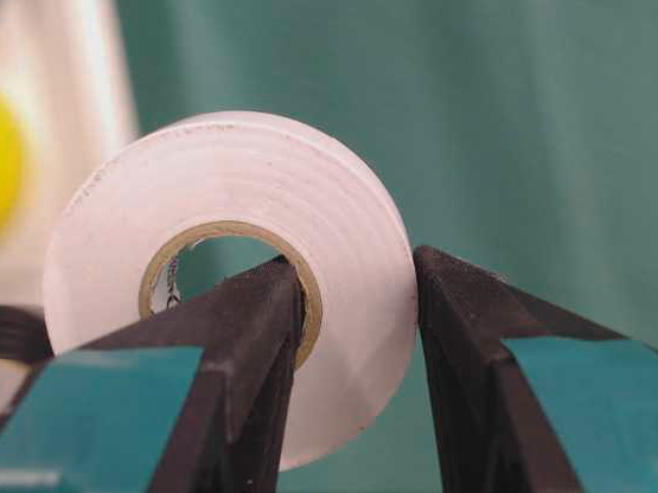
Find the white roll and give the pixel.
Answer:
(224, 280)

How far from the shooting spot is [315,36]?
0.855 ft

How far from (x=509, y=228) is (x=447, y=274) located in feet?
0.448

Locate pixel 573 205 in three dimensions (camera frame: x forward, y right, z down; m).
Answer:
(0.249, 0.081, -0.014)

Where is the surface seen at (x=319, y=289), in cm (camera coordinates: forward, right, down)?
(13.1, -0.2, 0.8)

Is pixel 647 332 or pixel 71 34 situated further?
pixel 71 34

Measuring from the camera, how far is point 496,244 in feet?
0.821

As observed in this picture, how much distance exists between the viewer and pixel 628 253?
0.247 m

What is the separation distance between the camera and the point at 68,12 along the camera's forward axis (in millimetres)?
265

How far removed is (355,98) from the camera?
0.846ft

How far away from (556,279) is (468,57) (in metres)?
0.080

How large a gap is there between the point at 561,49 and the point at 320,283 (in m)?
0.165

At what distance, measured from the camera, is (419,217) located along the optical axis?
25.3 cm

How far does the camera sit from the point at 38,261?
259mm

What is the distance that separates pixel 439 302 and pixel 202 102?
0.167m

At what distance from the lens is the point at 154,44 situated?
10.40 inches
